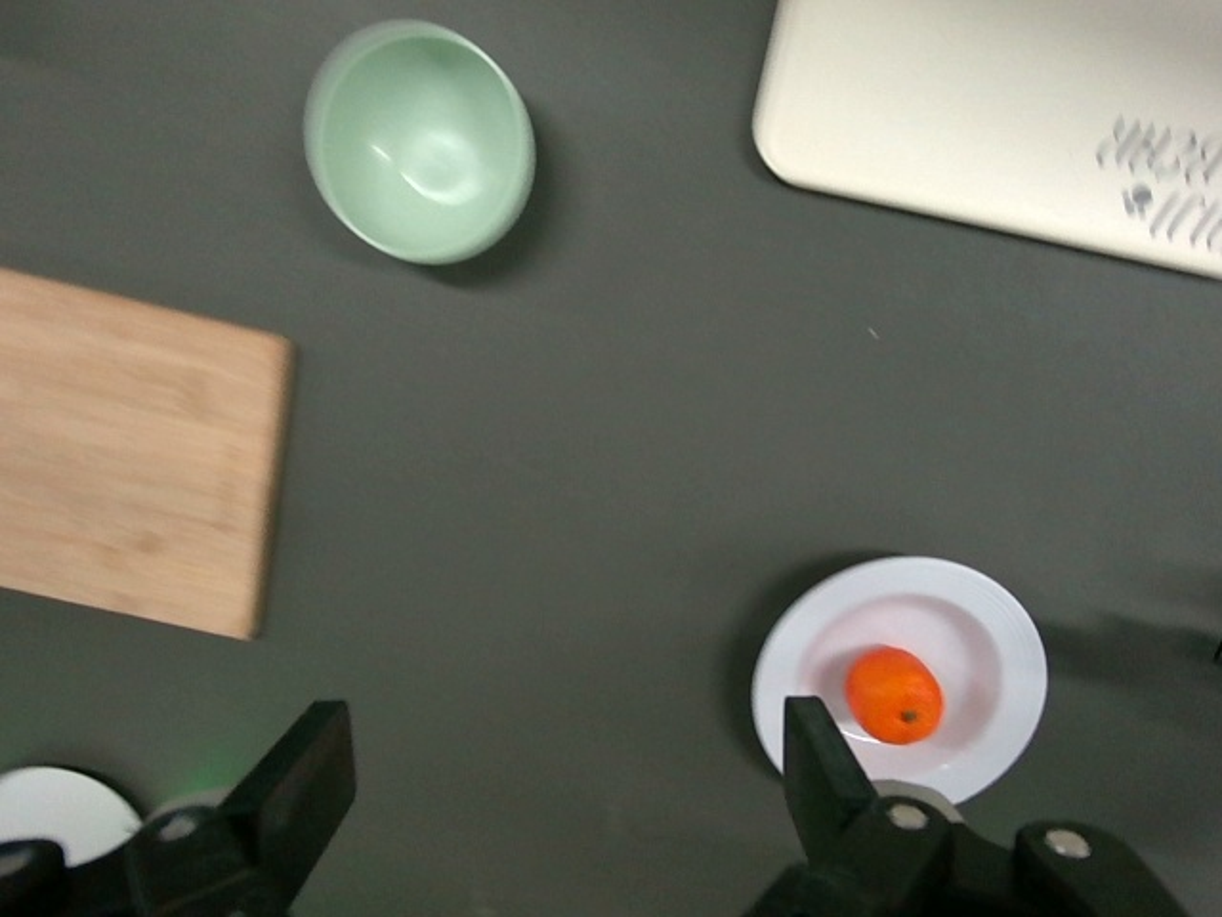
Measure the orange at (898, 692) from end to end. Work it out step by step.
Actual size ~ 6.4 cm
Opposite edges: (859, 722), (929, 669)
Size in pixels = sqrt((929 - 859)**2 + (722 - 669)**2) = 88 px
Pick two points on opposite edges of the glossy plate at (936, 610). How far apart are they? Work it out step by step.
Actual size ~ 22.0 cm
Opposite edges: (764, 646), (1043, 698)
Size in pixels = sqrt((1043 - 764)**2 + (698 - 646)**2) = 284 px
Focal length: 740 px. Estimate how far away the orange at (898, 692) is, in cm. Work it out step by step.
Distance = focal length * actual size / size in pixels = 740 * 6.4 / 88 = 53.8 cm
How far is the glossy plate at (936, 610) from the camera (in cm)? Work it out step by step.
Distance = focal length * actual size / size in pixels = 740 * 22.0 / 284 = 57.3 cm
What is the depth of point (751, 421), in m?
0.54
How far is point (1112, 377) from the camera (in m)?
0.53
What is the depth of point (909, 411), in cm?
54.1
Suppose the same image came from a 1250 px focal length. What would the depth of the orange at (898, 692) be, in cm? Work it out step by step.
Distance = focal length * actual size / size in pixels = 1250 * 6.4 / 88 = 90.9 cm
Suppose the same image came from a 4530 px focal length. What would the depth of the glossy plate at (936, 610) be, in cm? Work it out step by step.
Distance = focal length * actual size / size in pixels = 4530 * 22.0 / 284 = 350.9 cm
